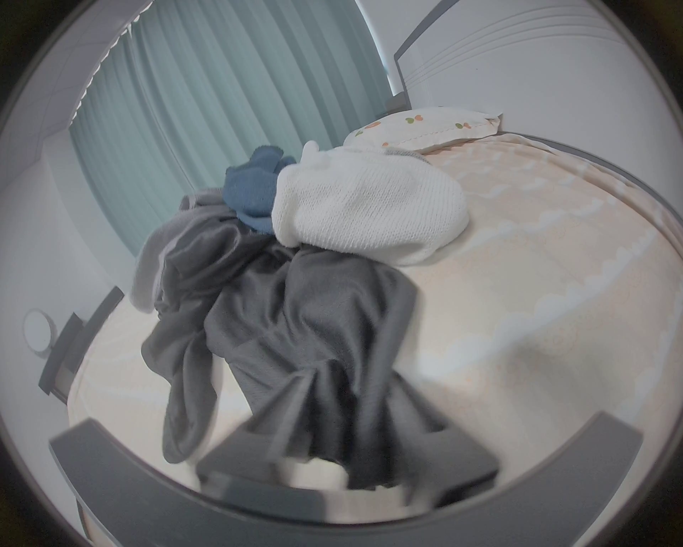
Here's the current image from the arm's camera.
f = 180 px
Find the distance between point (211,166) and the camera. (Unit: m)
about 1.140 m
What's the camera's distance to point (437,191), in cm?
about 11.8 cm
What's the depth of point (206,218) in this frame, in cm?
about 17.3 cm
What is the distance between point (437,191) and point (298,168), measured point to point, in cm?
about 10.2 cm
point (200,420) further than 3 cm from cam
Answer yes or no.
yes
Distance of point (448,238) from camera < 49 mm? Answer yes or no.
no
